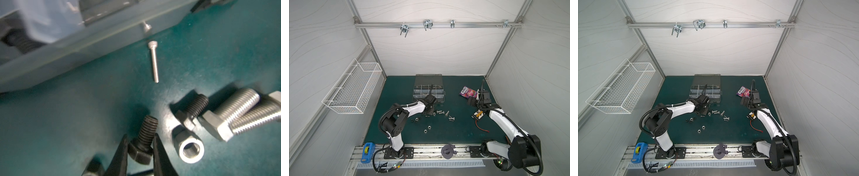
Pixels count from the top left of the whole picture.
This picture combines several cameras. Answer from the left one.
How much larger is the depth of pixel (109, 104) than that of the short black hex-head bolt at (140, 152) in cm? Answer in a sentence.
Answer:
From the camera, pixel (109, 104) is more distant than the short black hex-head bolt at (140, 152) by 2.5 cm.
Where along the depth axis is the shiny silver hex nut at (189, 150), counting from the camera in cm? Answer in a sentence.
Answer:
Looking through the camera, the shiny silver hex nut at (189, 150) is about 10.1 cm away.
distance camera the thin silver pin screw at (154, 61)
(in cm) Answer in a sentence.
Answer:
The thin silver pin screw at (154, 61) appears at a camera distance of 9.2 cm.
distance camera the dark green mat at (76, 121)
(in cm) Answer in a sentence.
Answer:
The camera depth at the dark green mat at (76, 121) is 10.4 cm.
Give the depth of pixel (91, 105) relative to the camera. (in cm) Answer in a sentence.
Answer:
Along the camera's viewing axis, pixel (91, 105) is 10.1 cm out.
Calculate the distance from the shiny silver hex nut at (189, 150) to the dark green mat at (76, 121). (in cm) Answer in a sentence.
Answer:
As the crow flies, the shiny silver hex nut at (189, 150) to the dark green mat at (76, 121) is 12.1 cm.
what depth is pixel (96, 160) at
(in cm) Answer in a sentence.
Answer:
Looking through the camera, pixel (96, 160) is about 10.9 cm away.
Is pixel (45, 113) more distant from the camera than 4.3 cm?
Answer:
Yep
